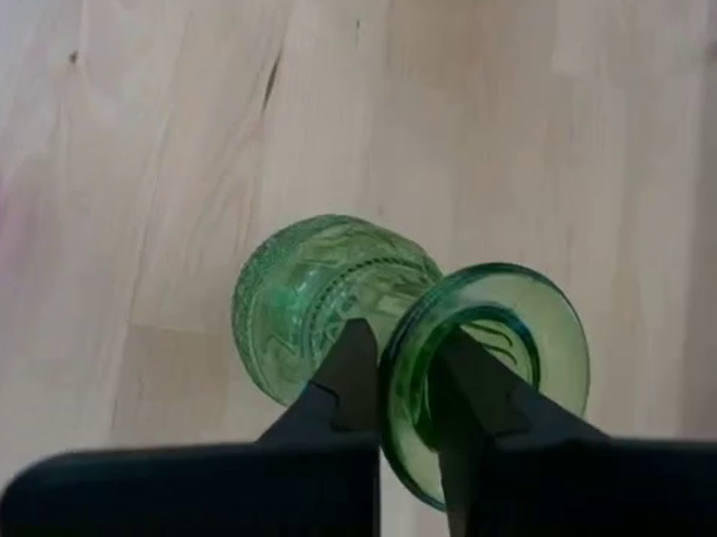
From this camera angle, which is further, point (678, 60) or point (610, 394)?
point (678, 60)

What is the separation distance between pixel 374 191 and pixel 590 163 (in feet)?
0.399

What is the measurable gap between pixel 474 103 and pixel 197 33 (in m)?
0.140

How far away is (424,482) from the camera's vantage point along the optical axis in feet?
0.302

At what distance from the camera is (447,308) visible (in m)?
0.092

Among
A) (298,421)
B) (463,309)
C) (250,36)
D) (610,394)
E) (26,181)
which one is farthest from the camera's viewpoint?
(610,394)

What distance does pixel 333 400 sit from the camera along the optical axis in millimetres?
70

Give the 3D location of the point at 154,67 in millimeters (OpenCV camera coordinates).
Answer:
(-94, -92, 220)

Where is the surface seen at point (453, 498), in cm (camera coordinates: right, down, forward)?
(1.6, 4.0, 8.4)

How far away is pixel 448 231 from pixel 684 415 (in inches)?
6.41

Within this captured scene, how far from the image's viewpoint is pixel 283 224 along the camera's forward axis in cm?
22.6

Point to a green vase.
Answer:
(392, 336)

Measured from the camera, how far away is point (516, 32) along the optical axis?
0.854ft

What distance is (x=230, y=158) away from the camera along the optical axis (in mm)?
224

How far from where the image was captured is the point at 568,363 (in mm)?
102

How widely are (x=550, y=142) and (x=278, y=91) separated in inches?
5.65

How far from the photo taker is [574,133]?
0.860 feet
